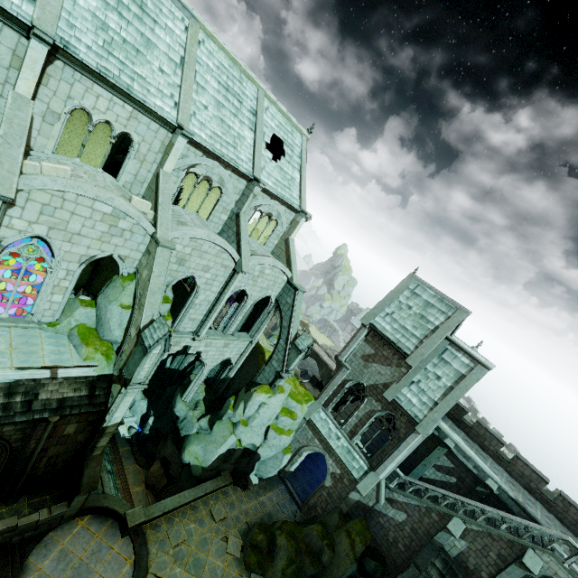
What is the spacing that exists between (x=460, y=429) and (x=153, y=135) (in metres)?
31.7

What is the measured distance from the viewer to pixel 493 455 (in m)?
23.6

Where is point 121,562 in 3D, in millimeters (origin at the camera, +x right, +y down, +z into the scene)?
(-9098, 14837, 15695)

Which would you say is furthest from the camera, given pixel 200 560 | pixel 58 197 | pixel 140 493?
pixel 140 493

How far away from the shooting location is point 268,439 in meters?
23.0

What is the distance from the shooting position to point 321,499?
23.9m

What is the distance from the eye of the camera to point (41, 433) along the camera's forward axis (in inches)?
506

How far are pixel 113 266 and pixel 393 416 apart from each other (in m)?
28.7

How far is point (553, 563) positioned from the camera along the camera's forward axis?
16.4 metres

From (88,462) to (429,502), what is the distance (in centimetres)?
2191

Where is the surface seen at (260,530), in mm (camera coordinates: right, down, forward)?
(-1986, 16862, 20172)

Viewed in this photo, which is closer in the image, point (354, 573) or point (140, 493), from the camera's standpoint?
point (354, 573)

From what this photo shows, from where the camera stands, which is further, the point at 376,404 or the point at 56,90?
the point at 376,404

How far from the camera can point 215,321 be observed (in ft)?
96.6

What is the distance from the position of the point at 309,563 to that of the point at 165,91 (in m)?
30.2

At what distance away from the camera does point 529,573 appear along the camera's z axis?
1664 cm

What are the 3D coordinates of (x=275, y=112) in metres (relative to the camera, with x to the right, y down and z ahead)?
(-1.05, -14.09, 23.06)

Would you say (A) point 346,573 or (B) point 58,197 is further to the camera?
(A) point 346,573

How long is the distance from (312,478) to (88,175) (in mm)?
30532

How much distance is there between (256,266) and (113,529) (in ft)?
58.3

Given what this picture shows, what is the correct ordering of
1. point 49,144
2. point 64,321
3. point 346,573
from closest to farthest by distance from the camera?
point 49,144 < point 64,321 < point 346,573

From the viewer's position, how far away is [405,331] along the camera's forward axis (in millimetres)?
23125

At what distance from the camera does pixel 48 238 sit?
12188mm
